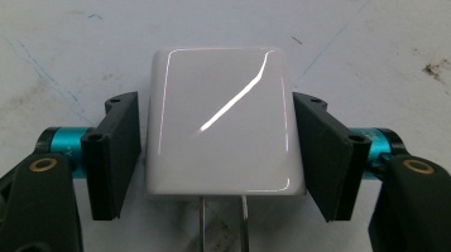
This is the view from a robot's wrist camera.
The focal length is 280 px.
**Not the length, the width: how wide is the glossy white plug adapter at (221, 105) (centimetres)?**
4.1

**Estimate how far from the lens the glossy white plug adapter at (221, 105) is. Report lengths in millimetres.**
79

